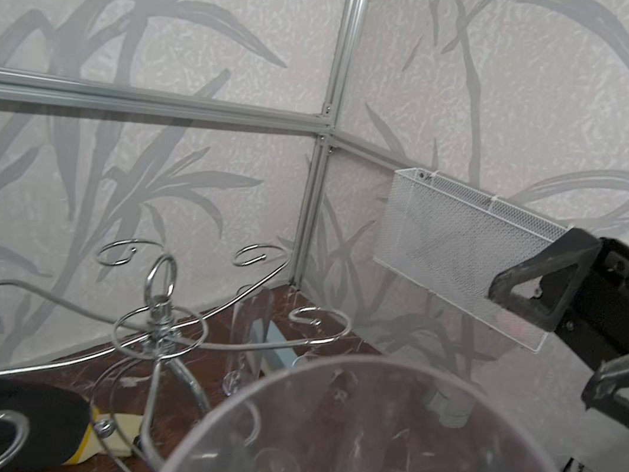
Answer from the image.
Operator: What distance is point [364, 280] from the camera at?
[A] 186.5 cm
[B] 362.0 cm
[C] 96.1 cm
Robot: C
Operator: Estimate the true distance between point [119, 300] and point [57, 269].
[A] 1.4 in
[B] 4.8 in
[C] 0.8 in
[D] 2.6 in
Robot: B
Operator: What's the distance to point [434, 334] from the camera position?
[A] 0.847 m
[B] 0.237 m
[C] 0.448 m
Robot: A
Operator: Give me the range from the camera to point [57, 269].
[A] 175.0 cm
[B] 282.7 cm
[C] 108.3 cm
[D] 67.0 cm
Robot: D
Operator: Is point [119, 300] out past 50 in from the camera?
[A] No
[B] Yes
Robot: A
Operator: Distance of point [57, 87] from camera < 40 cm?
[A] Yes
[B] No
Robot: B
